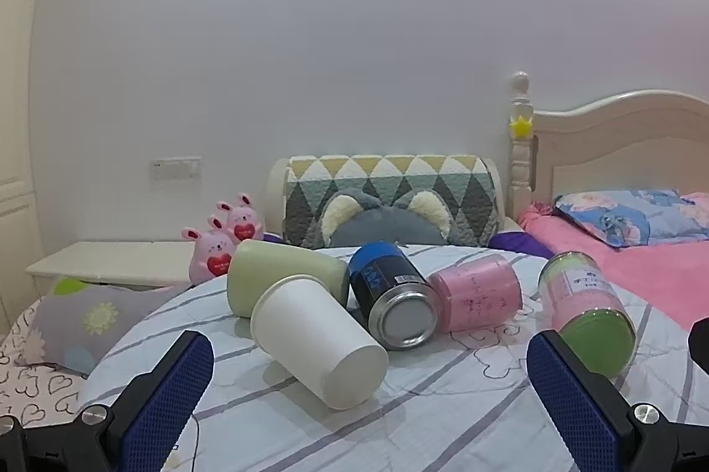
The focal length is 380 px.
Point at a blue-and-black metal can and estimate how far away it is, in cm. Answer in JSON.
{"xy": [398, 303], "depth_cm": 29.0}
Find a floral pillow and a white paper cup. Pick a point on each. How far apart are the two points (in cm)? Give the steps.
Floral pillow: at (640, 217), depth: about 99.8 cm
White paper cup: at (299, 323), depth: about 24.3 cm
Gap across the image: about 93.4 cm
Depth gap = 99.8 - 24.3 = 75.5 cm
Straight-line distance = sqrt(gap across the image^2 + depth gap^2) = sqrt(93.4^2 + 75.5^2) = 120.1 cm
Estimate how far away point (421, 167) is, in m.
1.190
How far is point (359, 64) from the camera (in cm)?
122.5
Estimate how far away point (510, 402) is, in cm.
22.5
